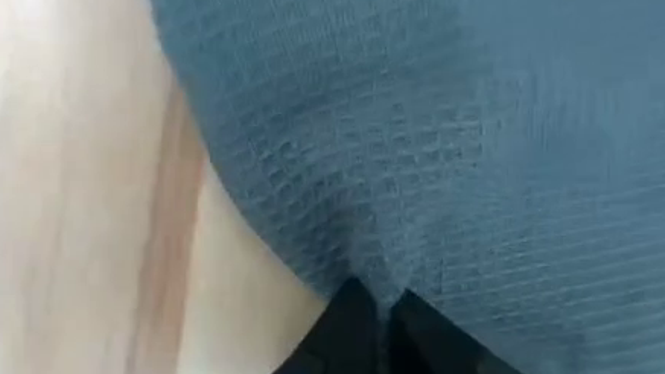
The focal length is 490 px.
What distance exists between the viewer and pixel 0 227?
10.1 cm

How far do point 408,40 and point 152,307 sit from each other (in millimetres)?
80

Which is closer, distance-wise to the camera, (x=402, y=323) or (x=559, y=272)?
(x=402, y=323)

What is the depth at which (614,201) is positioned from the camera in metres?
0.116

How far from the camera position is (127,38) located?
104 mm

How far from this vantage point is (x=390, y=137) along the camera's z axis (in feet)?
0.341

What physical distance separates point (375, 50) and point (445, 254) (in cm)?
4.6

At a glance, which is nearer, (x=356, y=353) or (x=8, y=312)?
(x=356, y=353)

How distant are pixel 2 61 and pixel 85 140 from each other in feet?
0.071

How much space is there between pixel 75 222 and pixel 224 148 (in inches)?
1.41

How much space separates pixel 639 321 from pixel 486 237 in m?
0.045

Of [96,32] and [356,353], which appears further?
[96,32]

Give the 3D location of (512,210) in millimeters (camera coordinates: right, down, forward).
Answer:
(41, 5, 111)

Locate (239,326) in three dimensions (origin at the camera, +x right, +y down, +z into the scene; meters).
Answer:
(-0.021, 0.032, 0.111)

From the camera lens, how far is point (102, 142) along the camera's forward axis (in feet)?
0.341

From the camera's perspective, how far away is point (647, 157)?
0.383ft

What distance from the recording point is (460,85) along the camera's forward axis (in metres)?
0.107

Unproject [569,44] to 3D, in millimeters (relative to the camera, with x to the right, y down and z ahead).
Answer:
(53, -32, 112)

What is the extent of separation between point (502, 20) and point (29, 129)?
10.2cm

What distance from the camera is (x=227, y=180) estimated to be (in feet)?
0.340

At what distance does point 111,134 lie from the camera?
10.4 centimetres
